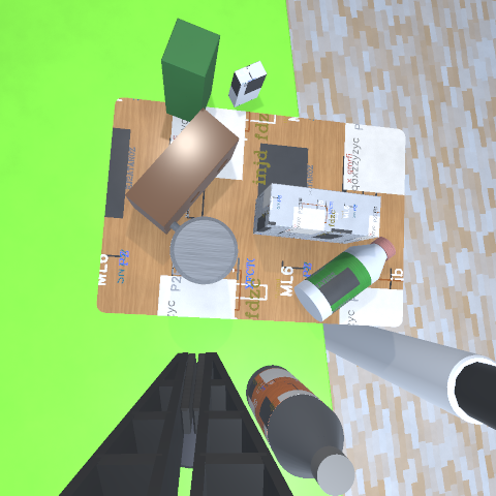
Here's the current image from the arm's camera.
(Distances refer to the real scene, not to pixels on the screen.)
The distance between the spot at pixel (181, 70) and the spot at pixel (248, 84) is 10.4 centimetres.
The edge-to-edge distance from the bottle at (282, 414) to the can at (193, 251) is 13.2 centimetres.
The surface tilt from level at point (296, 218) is 0 degrees.
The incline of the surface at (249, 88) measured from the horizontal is 90 degrees.
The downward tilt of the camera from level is 78 degrees.
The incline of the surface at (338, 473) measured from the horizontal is 0 degrees.
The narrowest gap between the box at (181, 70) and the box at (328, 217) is 12.5 centimetres.
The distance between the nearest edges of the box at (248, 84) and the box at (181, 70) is 2.3 centimetres.
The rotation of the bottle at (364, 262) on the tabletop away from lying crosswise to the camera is 35 degrees.
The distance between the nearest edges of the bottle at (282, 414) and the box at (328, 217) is 16.9 centimetres.
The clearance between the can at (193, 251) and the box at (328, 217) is 4.5 centimetres.
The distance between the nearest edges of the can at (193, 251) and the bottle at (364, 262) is 9.4 centimetres.
